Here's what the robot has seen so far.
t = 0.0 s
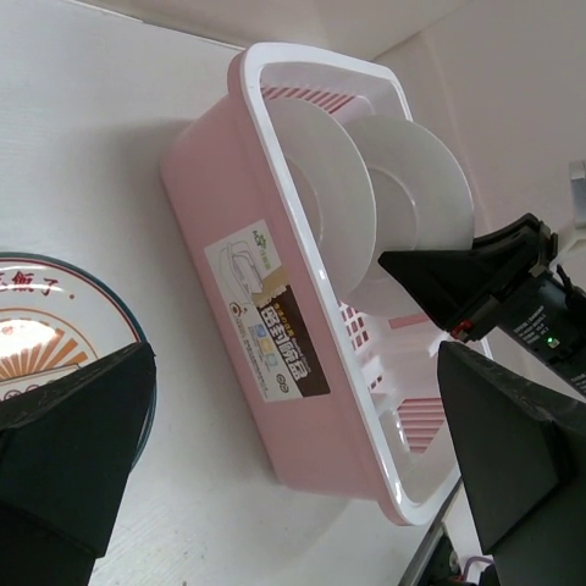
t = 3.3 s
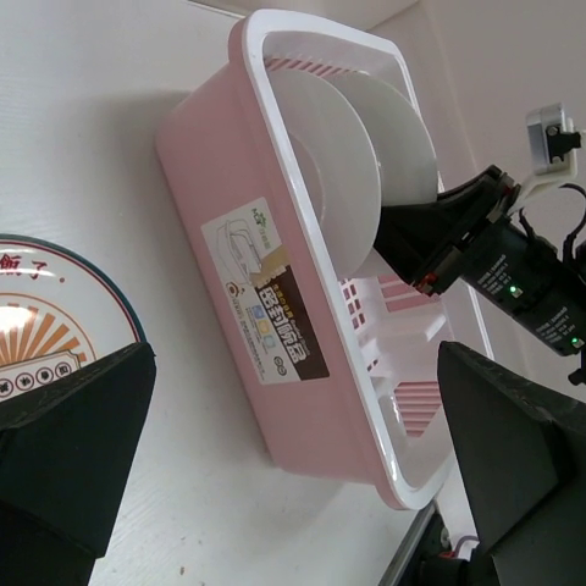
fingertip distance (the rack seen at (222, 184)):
26.1 cm
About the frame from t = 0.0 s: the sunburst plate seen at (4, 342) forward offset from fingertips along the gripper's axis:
9.1 cm
